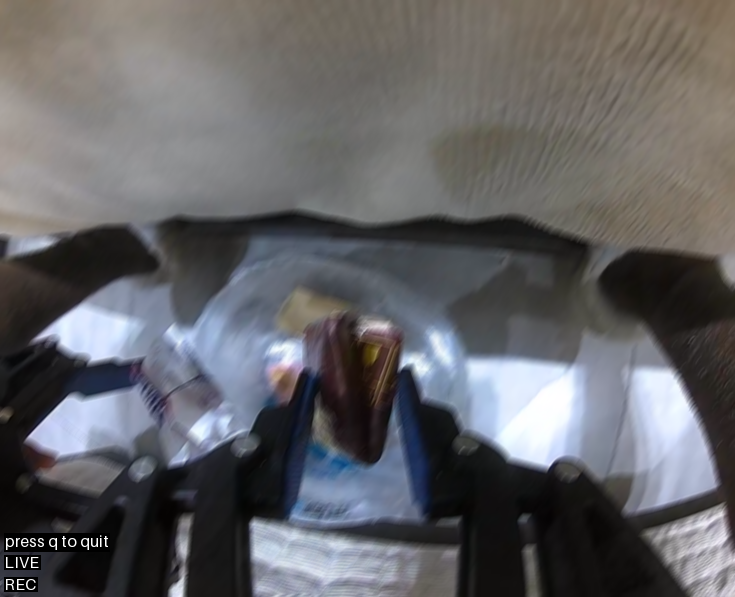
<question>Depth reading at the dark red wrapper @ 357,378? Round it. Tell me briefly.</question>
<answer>It's roughly 0.12 m from the lens.</answer>
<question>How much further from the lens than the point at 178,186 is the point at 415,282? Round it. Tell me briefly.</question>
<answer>About 0.26 m further away.</answer>
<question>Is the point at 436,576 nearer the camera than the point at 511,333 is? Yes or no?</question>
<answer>yes</answer>
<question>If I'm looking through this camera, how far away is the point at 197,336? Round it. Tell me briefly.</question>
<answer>I'd estimate 0.28 m.</answer>
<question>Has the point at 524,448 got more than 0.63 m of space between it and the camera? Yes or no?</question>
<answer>no</answer>
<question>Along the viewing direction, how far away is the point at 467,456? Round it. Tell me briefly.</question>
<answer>0.07 m.</answer>
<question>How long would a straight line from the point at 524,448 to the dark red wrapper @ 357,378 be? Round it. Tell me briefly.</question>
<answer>Roughly 0.32 m in a straight line.</answer>
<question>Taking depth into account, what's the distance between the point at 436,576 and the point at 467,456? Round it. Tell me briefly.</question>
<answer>approx 0.27 m</answer>
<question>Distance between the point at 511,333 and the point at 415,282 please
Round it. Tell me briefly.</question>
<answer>Close to 0.12 m.</answer>
